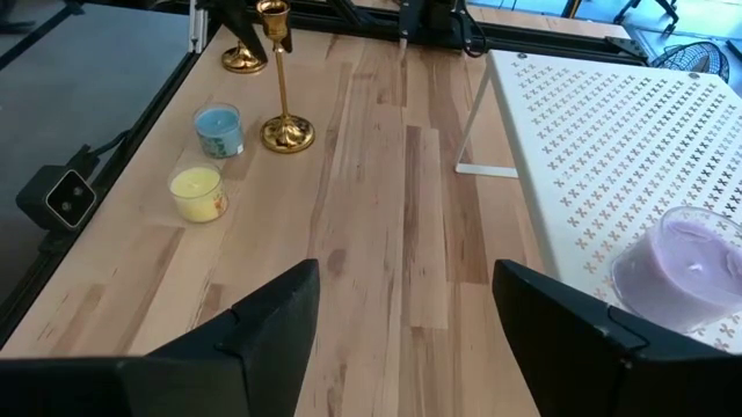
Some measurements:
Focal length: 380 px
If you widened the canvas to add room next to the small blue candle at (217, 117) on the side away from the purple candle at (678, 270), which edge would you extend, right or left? Left.
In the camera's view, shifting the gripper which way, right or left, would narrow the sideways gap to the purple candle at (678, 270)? Right.
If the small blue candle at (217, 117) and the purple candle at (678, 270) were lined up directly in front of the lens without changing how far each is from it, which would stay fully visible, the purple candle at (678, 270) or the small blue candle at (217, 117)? The purple candle.
